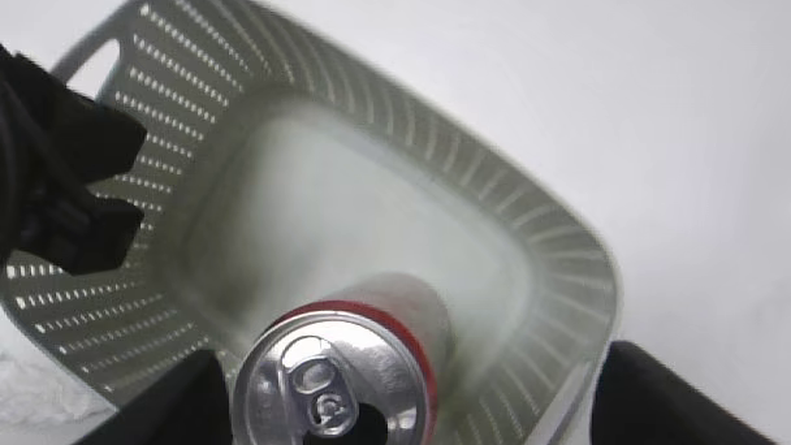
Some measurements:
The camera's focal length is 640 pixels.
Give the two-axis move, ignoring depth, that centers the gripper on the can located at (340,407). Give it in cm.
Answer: 1.8 centimeters left / 2.9 centimeters down.
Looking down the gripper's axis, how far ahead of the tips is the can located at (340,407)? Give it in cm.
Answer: Approx. 3.6 centimeters.
